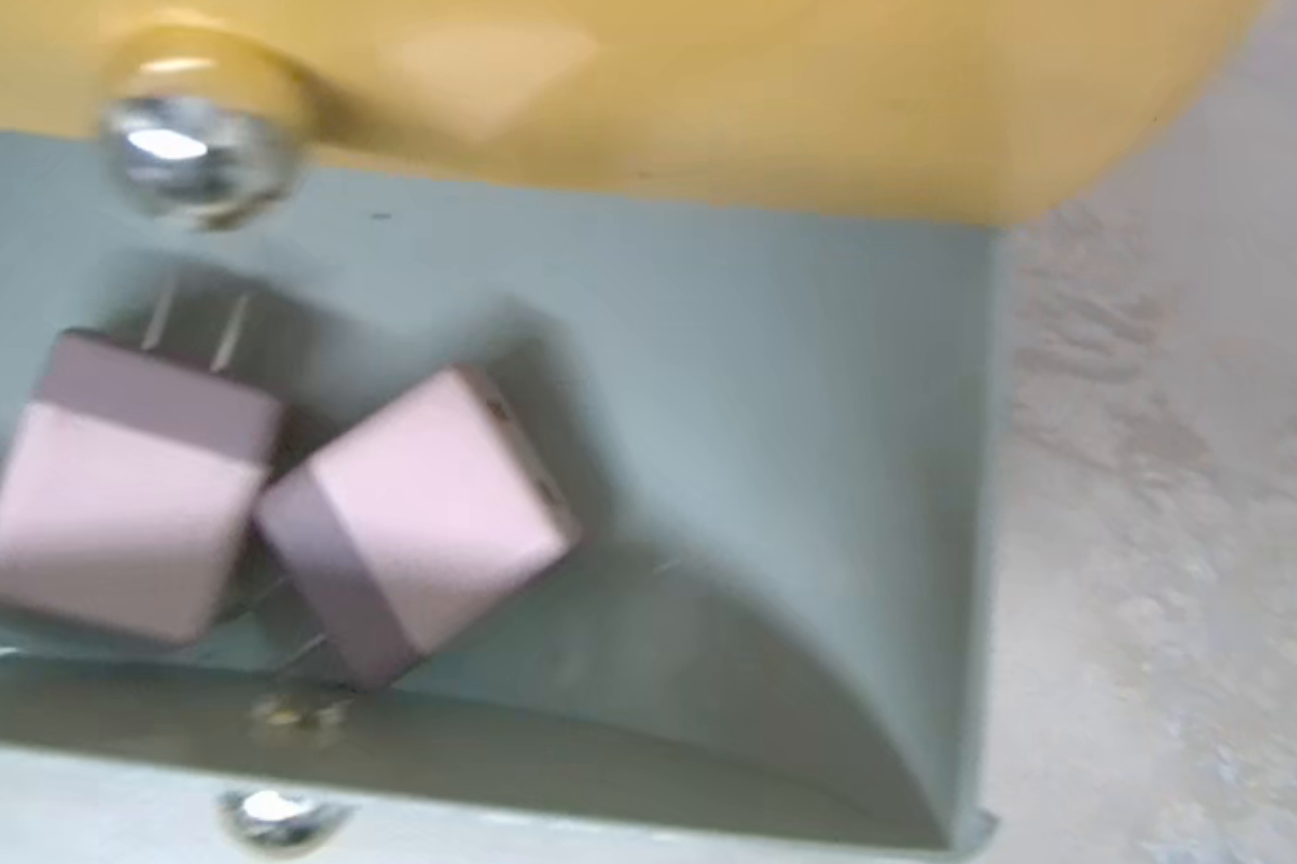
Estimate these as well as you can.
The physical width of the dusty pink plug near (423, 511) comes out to 49 mm.
